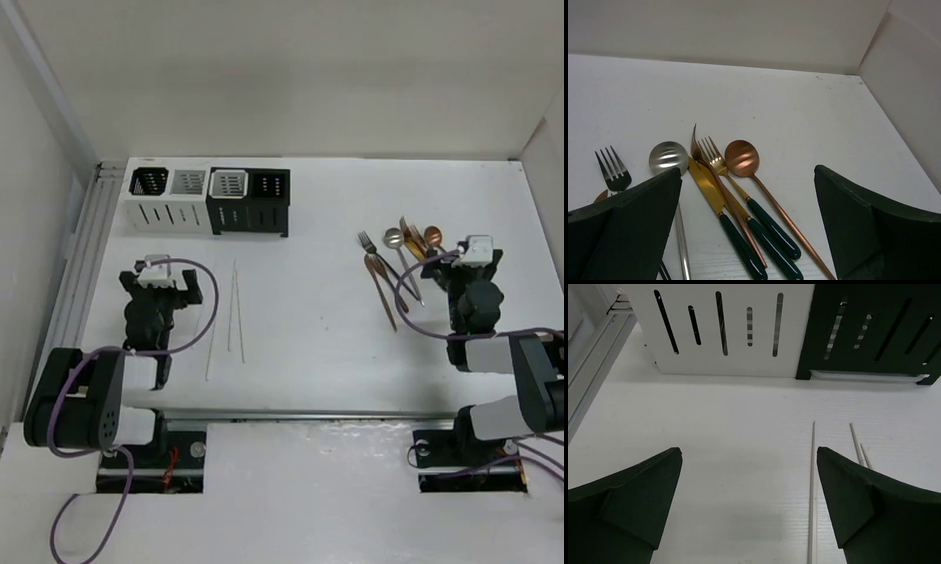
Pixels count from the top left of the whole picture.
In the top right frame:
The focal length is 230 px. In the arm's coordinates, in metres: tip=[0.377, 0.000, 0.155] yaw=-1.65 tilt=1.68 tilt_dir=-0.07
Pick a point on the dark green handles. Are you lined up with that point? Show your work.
Dark green handles: at (742, 257)
Going straight down, the gripper lands at: (737, 251)
Error right in the image ≈ 0.006 m
Error up in the image ≈ -0.006 m
Image right, in the arm's axes = (cos(yaw), sin(yaw)) = (cos(-1.65), sin(-1.65)) = (-0.079, -0.997)
Image up, in the arm's axes = (-sin(yaw), cos(yaw)) = (0.997, -0.079)
Move = error right · image right + error up · image up = 0.006 · (-0.079, -0.997) + (-0.006) · (0.997, -0.079) = (-0.006, -0.006) m
New position = tip + move = (0.377, 0.000) + (-0.006, -0.006) = (0.371, -0.006) m
Distance to move = √((-0.006)² + (-0.006)²) = 0.008 m
Lined up (within 0.02 m)? 0.008 < 0.02, so yes
